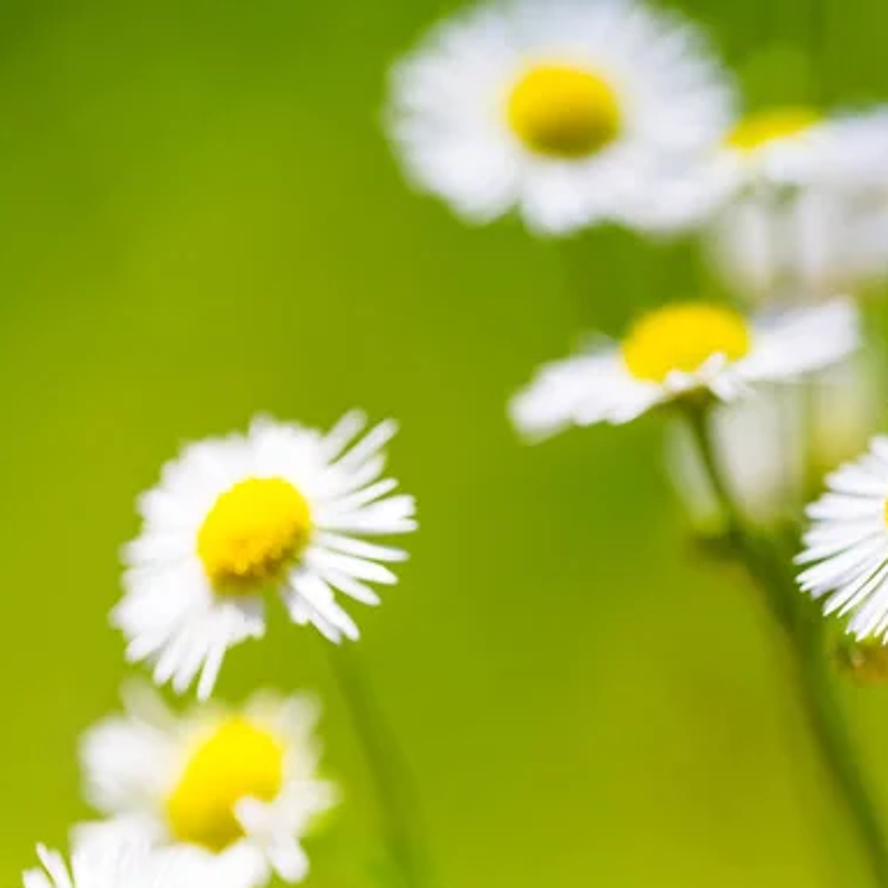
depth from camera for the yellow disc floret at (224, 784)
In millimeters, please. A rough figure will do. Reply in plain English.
Estimated at 133 millimetres.
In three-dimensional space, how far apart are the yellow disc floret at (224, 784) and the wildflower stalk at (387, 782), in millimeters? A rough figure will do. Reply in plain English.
It comes to 9 millimetres.
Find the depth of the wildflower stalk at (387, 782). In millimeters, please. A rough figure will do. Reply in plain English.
Close to 132 millimetres.
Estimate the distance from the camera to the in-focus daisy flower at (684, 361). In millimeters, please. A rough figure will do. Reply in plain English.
The depth is 133 millimetres.
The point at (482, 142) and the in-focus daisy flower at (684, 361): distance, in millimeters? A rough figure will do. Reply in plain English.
Straight line: 36 millimetres.
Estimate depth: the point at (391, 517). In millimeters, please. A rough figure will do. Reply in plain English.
It's about 128 millimetres away.
